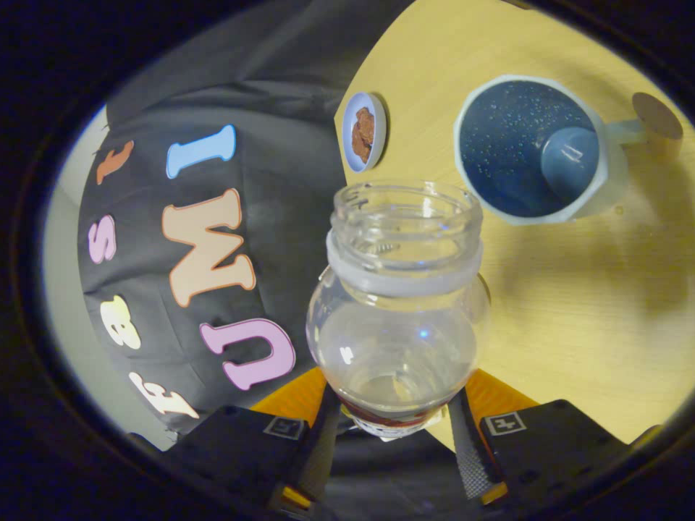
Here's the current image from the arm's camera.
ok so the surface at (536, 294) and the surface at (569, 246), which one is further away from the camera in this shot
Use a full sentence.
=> Comparing the surface at (536, 294) with the surface at (569, 246), the object at greater depth is the surface at (536, 294).
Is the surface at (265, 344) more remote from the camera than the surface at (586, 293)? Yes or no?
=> Yes
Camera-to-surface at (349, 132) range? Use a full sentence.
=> Along the camera's viewing axis, the surface at (349, 132) is 46.6 cm out.
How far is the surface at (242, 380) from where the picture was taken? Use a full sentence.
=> The camera is separated from the surface at (242, 380) by 64.5 cm.
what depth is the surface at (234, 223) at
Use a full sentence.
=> Along the camera's viewing axis, the surface at (234, 223) is 63.8 cm out.
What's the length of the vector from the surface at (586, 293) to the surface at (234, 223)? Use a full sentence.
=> Going straight from the surface at (586, 293) to the surface at (234, 223) covers 75.8 cm.
